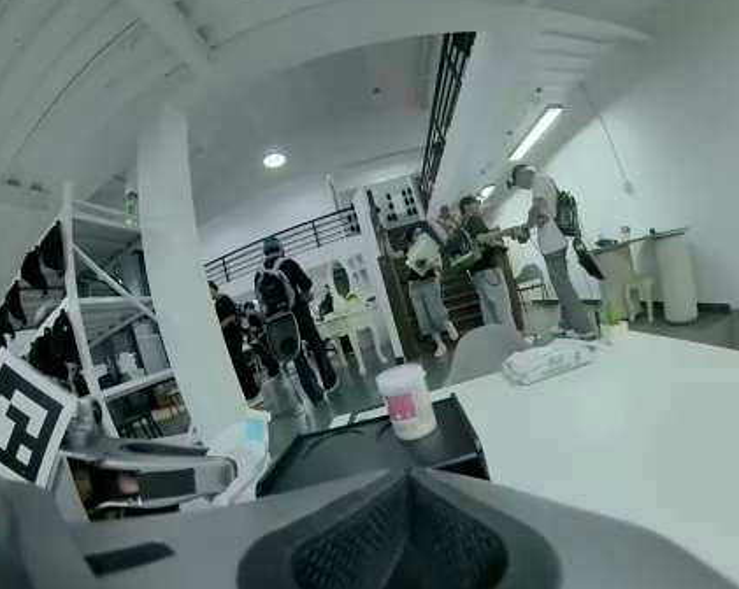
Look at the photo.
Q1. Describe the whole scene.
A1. A fisheye view shows a bright, white-walled indoor space with a staircase, black railings and a white shelving unit on the left. Several people, some wearing backpacks and headgear, stand in the background around tables. In the foreground, dark gripper parts sit in front of a white tabletop with a lidded tub on a black tray, a soft white pack and a small potted plant.

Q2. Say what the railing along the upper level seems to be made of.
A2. Black-painted metal

Q3. I want to know how far the packet seen at column 243, row 454 is from the camera. Say it as you would aloud.
A3. Eighteen centimetres.

Q4. How far is the packet seen at column 243, row 454 from the spot at pixel column 611, row 179? Say it as you would aloud.
A4. Three hundred fifty-five centimetres.

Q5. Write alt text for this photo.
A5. A wide-angle, tilted view from a gripper over a white table holding a tub and a pack of wipes, with people wearing backpacks standing near a staircase behind.

